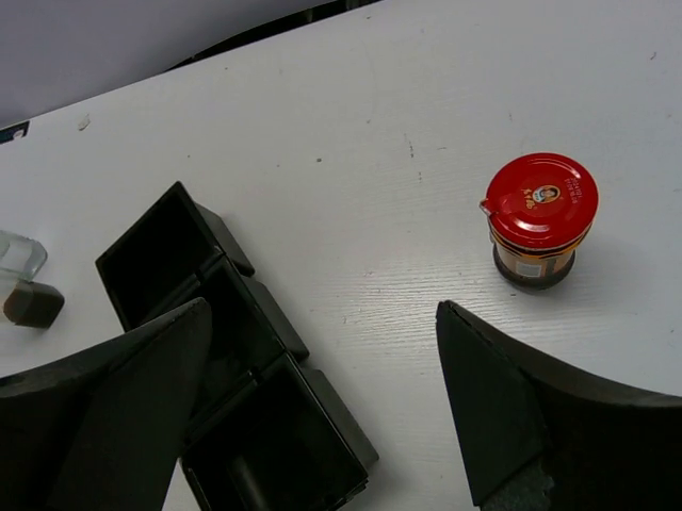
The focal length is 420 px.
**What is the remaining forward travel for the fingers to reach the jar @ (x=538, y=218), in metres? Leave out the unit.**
0.104

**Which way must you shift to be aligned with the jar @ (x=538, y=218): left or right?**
right

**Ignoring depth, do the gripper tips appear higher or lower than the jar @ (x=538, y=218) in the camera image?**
lower

